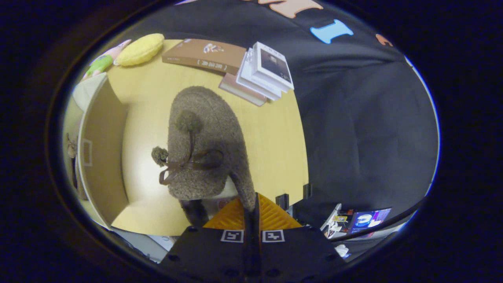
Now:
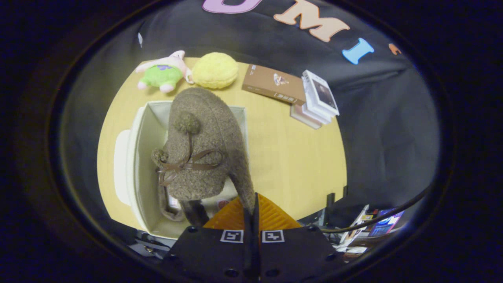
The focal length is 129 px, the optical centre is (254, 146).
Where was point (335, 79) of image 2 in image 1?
[299, 56]
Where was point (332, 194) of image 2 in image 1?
[285, 195]
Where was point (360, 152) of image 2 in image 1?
[330, 143]
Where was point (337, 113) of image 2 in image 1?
[292, 87]
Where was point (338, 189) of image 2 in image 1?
[295, 188]
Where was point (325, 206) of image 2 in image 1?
hidden
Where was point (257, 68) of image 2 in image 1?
[191, 41]
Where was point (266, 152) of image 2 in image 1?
[167, 133]
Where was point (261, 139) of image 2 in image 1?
[164, 116]
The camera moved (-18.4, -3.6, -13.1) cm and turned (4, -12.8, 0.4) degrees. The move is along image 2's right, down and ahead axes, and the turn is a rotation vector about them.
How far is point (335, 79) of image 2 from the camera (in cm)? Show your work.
Match in image 1: (299, 56)
Lens distortion: too large to triangulate
Estimated depth ≈ 69.8 cm
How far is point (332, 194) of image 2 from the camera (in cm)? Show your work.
Match in image 1: (285, 195)
Lens distortion: too large to triangulate
Estimated depth ≈ 51.1 cm
